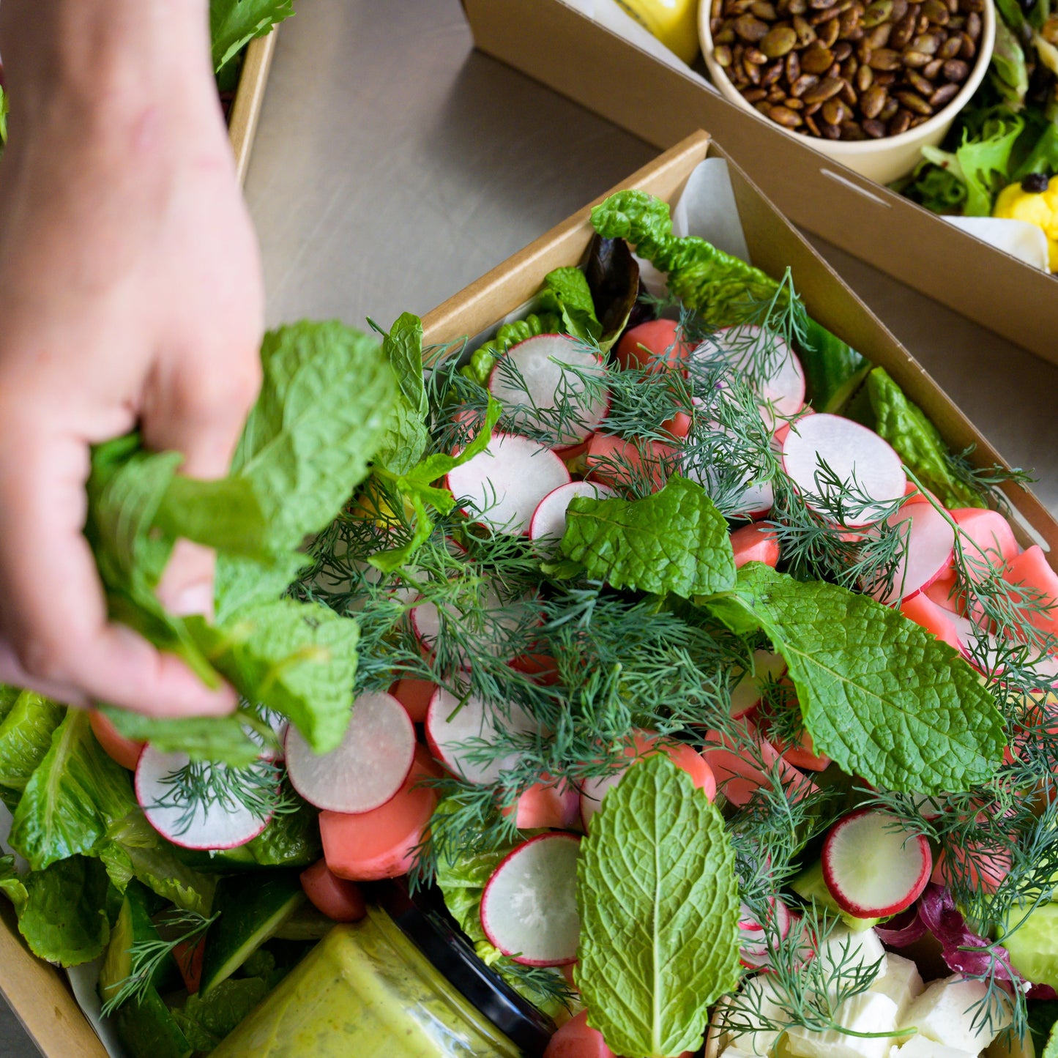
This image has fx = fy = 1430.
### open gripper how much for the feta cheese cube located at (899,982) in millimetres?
17 mm

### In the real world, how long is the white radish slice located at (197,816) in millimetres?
32 mm

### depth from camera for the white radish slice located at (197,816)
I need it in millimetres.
344 mm

